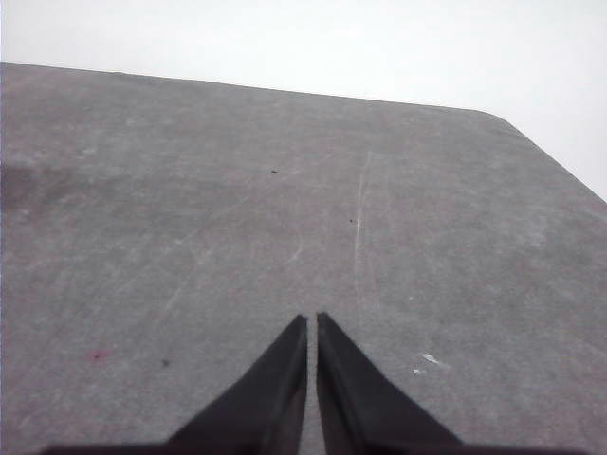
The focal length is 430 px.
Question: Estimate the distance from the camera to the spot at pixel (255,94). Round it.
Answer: The depth is 65cm.

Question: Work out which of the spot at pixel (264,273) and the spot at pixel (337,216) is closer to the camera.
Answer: Should be the spot at pixel (264,273).

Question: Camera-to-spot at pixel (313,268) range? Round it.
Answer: Around 32cm.

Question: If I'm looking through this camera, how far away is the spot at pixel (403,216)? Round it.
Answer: Roughly 40cm from the viewpoint.

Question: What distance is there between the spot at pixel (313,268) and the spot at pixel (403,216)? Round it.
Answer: Somewhere around 12cm.

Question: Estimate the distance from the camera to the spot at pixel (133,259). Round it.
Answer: It's about 31cm away.

